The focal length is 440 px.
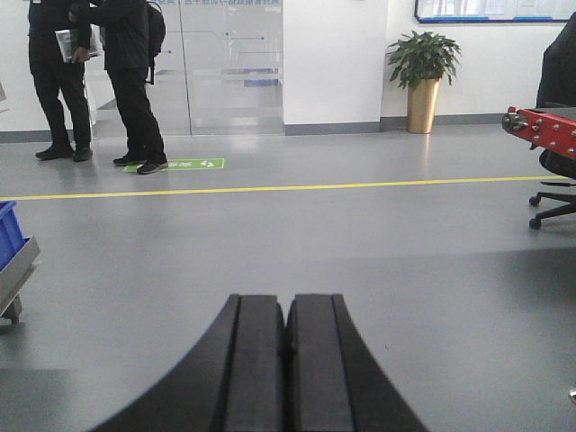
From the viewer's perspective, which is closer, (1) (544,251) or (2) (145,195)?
(1) (544,251)

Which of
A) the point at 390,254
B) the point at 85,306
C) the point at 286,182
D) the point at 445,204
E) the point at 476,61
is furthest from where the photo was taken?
the point at 476,61

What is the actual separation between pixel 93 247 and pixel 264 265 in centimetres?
86.1

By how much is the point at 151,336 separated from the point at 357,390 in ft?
5.327

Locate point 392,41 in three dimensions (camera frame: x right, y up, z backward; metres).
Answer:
(1.049, 1.432, -4.150)

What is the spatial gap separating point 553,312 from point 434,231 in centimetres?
71.3

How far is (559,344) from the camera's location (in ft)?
5.001

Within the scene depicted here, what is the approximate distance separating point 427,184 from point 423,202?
0.340 meters

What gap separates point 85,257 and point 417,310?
1494mm

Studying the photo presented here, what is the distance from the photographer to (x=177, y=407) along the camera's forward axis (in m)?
0.082

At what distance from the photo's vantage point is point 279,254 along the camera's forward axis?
6.905ft

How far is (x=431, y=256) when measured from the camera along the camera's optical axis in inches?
81.72

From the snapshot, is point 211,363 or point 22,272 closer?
point 211,363

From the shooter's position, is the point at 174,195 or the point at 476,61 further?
the point at 476,61

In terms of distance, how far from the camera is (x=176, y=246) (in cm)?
218.3

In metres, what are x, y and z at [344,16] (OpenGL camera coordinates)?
(0.556, 1.547, -3.851)

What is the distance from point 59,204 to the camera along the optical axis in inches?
106.49

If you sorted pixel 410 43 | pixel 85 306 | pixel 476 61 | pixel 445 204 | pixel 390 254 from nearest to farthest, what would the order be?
1. pixel 85 306
2. pixel 390 254
3. pixel 445 204
4. pixel 410 43
5. pixel 476 61

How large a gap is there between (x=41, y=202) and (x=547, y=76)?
294.0 cm

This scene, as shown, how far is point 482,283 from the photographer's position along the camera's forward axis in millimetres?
1861

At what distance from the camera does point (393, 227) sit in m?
2.358

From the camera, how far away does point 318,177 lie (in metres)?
3.092

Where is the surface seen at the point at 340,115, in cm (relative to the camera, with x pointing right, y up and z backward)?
(57.1, 75.4, -415.8)
